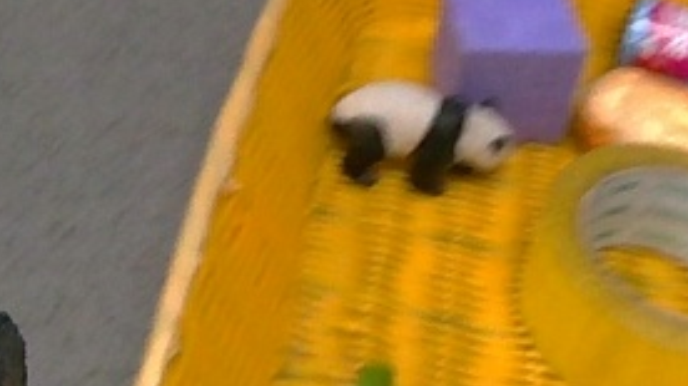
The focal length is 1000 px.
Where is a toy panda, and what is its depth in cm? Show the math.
Position in the image: (410, 120)
Opposite edges: (331, 124), (509, 151)
Size in pixels = √((509 - 331)² + (151 - 124)²) = 180 px
Actual size ≈ 8.2 cm
Depth = focal length × actual size / size in pixels = 1000 × 8.2 / 180 = 45.6 cm
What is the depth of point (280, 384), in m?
0.38
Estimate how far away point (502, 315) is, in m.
0.42
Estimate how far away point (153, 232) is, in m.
0.45
